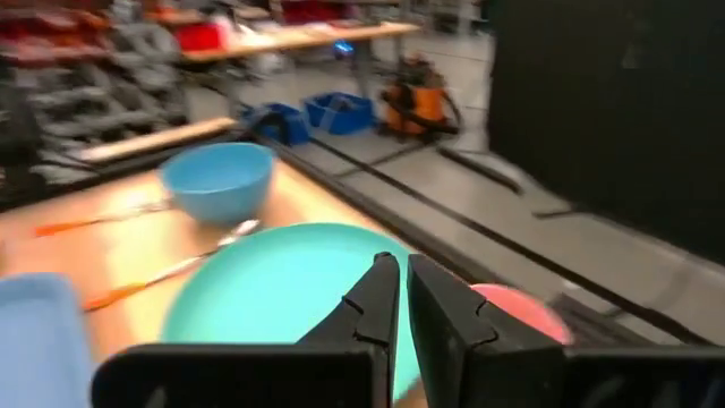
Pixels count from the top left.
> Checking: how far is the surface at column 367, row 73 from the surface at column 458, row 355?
approx. 11.1 ft
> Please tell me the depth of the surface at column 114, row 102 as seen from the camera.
approx. 6.2 ft
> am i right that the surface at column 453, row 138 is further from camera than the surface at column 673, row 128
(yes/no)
yes
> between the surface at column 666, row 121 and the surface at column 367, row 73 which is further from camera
the surface at column 367, row 73
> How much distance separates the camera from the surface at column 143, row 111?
approx. 6.5 ft
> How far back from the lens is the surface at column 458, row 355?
approx. 0.2 ft
